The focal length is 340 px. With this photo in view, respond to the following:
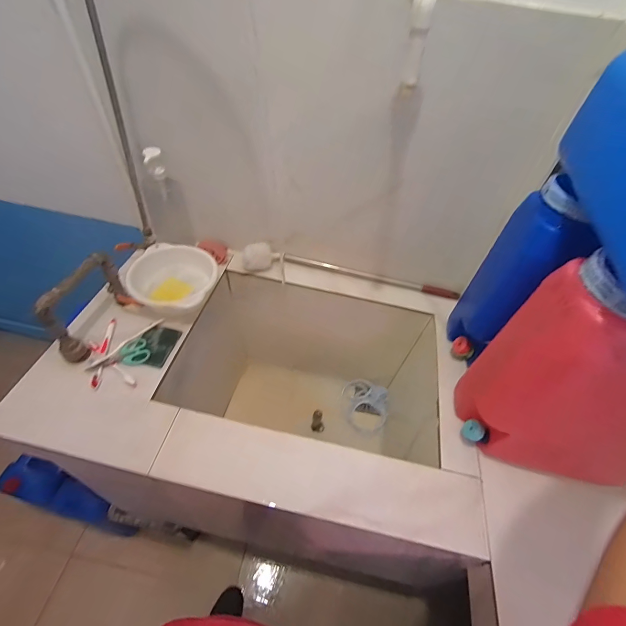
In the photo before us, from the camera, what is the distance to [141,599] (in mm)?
1167

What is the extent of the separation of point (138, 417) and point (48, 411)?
0.527ft

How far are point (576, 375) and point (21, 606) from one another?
1.714m

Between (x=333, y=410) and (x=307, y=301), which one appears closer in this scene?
(x=307, y=301)

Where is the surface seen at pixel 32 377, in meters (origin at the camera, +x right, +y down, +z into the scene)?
(-0.569, 0.131, 0.685)

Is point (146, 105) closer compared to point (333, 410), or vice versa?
point (146, 105)

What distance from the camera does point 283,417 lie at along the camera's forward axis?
1136 mm

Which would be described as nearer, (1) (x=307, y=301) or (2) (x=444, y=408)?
(2) (x=444, y=408)

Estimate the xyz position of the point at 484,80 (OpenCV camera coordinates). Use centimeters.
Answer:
(31.8, -43.2, 62.7)

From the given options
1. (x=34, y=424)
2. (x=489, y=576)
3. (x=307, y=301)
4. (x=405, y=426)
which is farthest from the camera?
(x=307, y=301)

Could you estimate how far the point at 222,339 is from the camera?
3.458 ft

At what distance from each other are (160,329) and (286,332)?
40.8cm

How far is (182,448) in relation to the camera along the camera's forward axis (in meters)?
0.630

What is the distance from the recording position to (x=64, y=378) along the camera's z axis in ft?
2.241

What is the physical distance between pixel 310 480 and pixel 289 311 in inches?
20.55

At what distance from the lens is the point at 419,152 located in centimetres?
72.5

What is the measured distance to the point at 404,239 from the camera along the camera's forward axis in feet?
2.835

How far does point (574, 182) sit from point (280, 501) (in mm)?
697

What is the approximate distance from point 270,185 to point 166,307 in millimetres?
388

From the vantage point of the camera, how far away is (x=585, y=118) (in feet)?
1.623

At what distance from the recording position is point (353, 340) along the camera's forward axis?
3.566 feet

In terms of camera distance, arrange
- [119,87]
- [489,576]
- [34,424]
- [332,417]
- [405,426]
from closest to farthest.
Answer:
[489,576]
[34,424]
[119,87]
[405,426]
[332,417]

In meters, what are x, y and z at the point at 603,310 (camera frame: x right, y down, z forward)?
(0.341, -0.003, 0.397)
